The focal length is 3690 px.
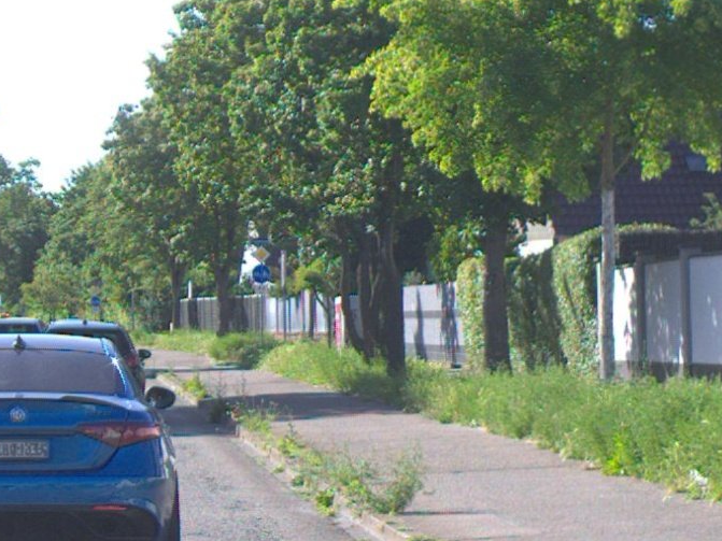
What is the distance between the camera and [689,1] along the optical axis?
122 feet

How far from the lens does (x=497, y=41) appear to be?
38.7m

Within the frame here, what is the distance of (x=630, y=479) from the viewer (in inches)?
1219

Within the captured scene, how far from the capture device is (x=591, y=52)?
38.5 m

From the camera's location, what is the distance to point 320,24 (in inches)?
2125

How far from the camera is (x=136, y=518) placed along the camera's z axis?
65.3 ft

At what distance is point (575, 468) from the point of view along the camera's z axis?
3287cm
